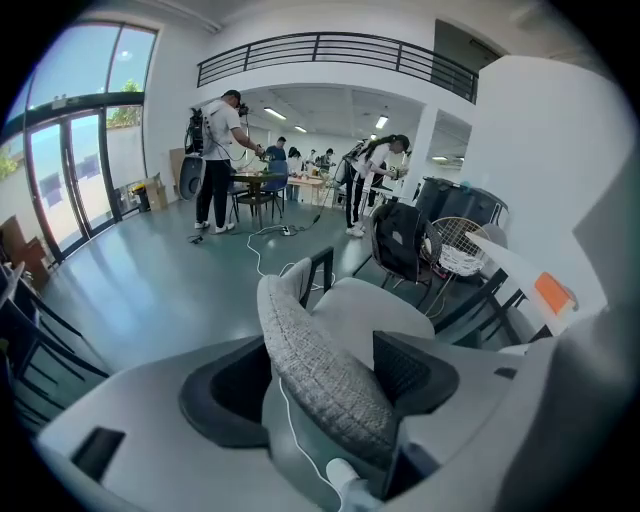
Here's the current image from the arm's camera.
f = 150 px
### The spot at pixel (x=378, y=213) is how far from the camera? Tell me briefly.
Estimated at 0.95 m.

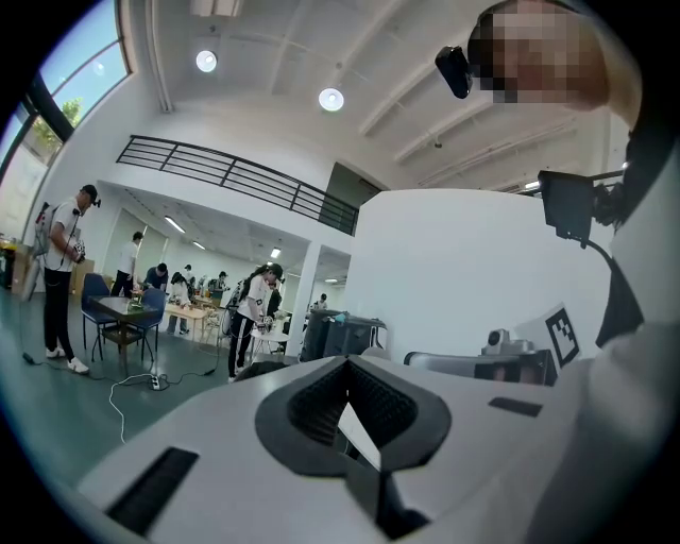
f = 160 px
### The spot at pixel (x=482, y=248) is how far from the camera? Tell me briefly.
Estimated at 1.31 m.

